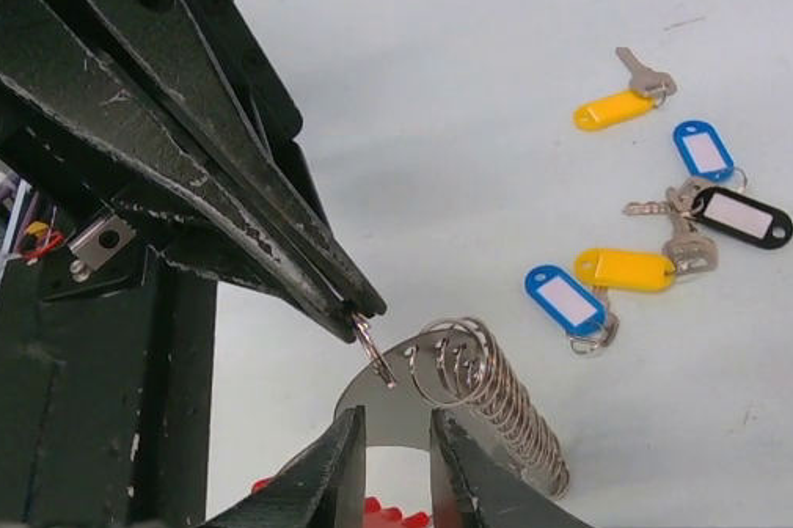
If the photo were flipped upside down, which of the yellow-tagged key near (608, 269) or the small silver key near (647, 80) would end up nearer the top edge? The yellow-tagged key.
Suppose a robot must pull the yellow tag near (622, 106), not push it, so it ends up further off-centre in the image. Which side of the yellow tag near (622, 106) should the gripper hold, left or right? Right.
